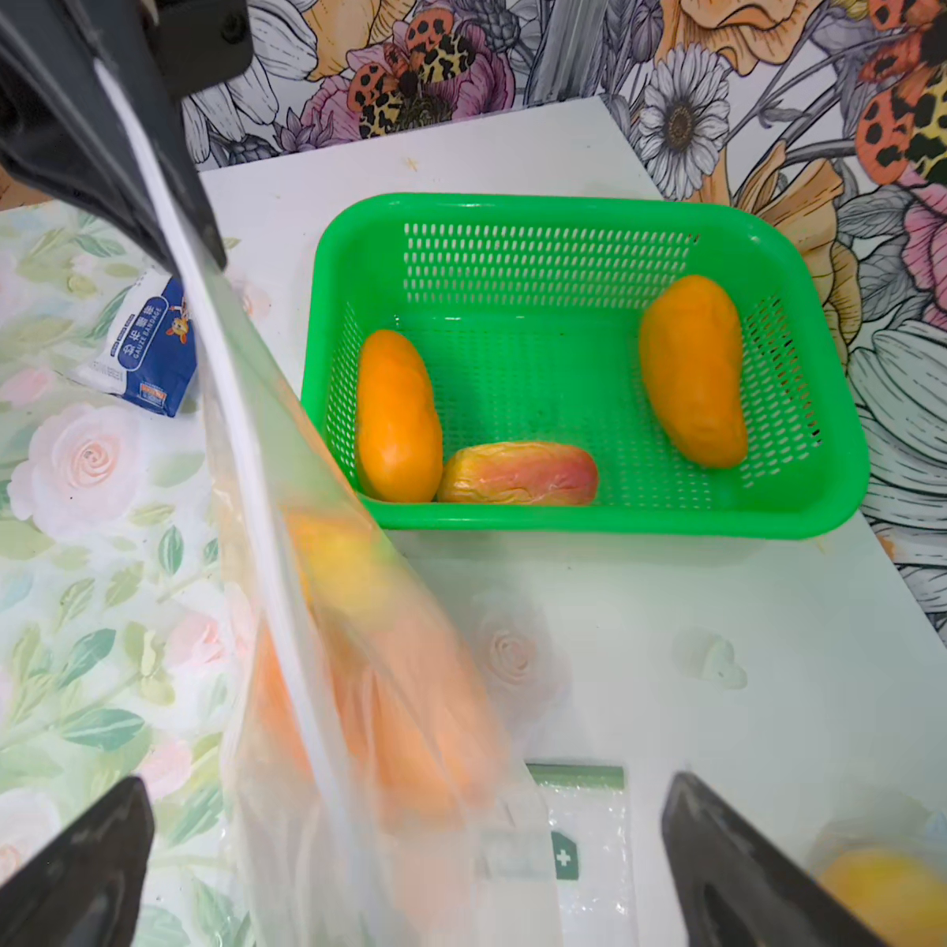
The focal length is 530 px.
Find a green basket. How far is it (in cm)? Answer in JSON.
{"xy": [517, 287], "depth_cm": 47.3}
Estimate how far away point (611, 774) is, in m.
0.36
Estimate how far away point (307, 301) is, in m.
0.50
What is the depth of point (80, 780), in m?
0.35
